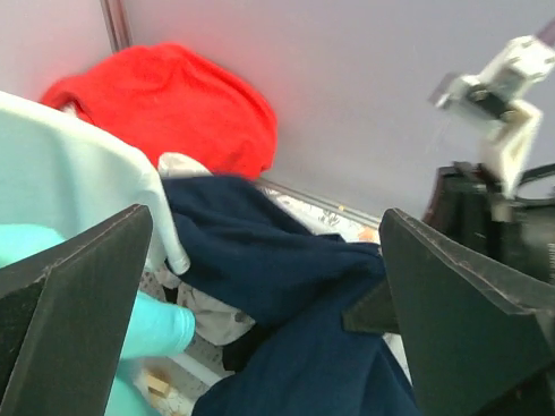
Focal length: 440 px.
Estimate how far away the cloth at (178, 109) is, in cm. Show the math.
Actual size ≈ 33.6 cm
Edges: (96, 65), (272, 161)
Size in pixels = √((272 - 96)² + (161 - 65)²) = 200 px
Depth = focal length × actual size / size in pixels = 440 × 33.6 / 200 = 73.9 cm
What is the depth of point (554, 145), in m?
0.606
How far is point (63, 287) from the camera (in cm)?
9.0
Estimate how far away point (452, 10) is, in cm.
55.5
